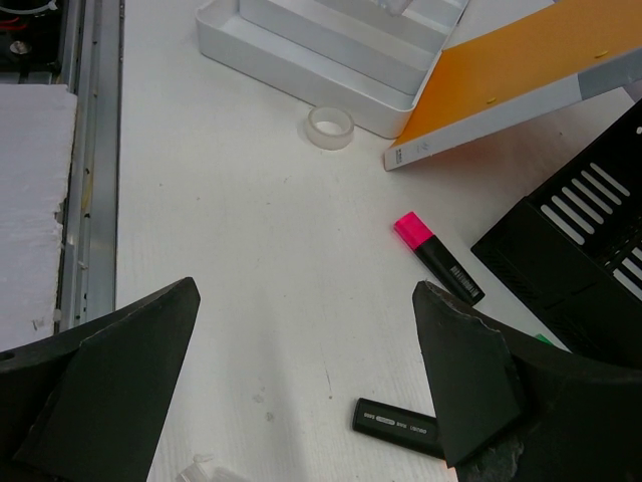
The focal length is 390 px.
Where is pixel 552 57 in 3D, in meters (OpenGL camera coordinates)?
(0.204, 0.167, -0.343)

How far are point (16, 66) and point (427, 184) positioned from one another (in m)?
0.451

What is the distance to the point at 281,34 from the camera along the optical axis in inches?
19.66

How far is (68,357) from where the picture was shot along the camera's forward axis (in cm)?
7.7

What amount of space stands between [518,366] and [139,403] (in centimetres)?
9.4

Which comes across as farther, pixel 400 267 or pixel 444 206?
pixel 444 206

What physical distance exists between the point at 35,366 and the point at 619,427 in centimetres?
9.3

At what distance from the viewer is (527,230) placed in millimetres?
330

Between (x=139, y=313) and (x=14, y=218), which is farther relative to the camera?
(x=14, y=218)

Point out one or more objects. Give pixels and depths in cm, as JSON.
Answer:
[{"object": "black marker", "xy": [396, 422], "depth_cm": 28.9}]

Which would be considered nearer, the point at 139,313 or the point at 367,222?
the point at 139,313

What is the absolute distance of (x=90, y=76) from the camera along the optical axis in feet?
1.451

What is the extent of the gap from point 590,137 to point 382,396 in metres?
0.458

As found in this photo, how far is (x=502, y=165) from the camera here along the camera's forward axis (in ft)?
1.519

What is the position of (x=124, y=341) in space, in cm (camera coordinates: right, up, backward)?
(-4.9, -2.3, -9.6)

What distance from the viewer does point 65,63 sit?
42.9 centimetres

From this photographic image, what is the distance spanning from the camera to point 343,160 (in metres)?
0.424

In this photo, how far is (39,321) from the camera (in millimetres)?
290
